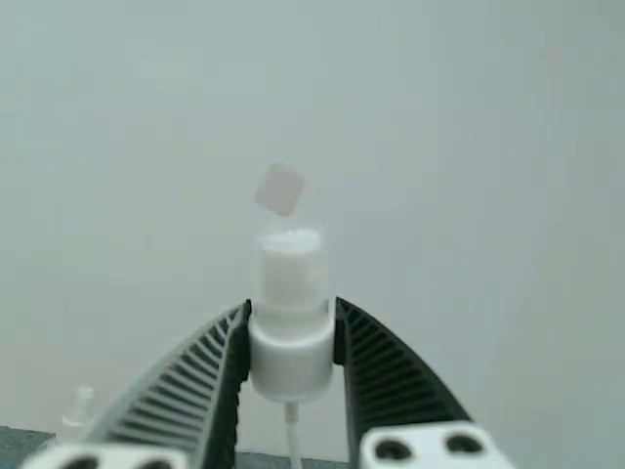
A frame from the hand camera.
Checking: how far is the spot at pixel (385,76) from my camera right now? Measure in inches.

21.6 inches

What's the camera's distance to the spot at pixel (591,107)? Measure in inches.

22.2 inches

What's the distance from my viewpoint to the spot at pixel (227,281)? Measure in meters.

0.581 meters

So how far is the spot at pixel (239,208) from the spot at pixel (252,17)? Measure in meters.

0.226 meters

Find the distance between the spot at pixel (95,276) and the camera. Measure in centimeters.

50.5 centimeters

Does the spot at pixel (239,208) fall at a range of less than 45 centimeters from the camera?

No

